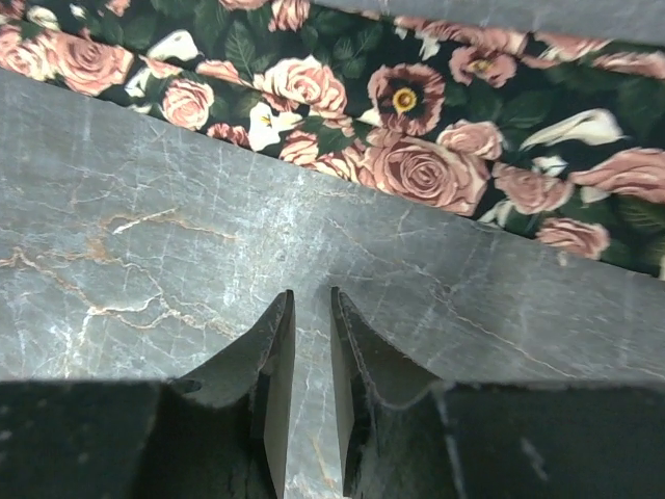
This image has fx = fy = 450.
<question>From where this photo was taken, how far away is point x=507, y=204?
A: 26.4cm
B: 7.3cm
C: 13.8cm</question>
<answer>C: 13.8cm</answer>
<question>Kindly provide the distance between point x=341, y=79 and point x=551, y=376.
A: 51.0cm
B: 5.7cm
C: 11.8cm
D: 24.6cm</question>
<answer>C: 11.8cm</answer>
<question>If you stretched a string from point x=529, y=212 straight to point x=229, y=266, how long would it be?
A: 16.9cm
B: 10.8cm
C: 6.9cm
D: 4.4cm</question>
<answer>B: 10.8cm</answer>
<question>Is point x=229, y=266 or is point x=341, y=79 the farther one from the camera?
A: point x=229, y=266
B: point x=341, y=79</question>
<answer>A: point x=229, y=266</answer>
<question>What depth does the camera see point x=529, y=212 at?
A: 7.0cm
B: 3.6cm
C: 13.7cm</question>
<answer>C: 13.7cm</answer>
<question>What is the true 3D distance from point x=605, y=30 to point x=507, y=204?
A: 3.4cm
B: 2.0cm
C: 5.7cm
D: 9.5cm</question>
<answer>C: 5.7cm</answer>
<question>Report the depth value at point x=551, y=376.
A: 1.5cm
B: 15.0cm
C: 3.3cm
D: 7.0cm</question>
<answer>B: 15.0cm</answer>
